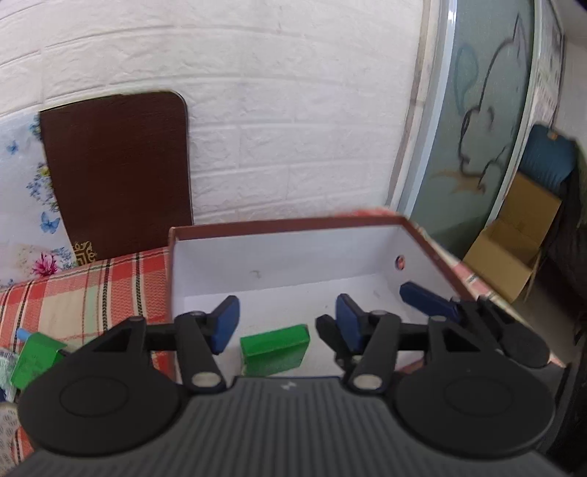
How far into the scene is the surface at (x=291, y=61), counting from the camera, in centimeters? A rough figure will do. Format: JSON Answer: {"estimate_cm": 38}
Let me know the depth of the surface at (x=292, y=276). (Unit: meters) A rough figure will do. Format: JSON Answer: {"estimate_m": 0.36}
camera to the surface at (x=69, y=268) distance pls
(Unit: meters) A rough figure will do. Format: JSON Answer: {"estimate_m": 0.34}
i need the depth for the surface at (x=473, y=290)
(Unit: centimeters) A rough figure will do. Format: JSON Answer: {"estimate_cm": 39}
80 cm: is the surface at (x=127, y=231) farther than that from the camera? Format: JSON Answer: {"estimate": false}
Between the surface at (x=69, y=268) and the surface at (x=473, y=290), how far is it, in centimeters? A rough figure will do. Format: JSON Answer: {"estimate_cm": 68}
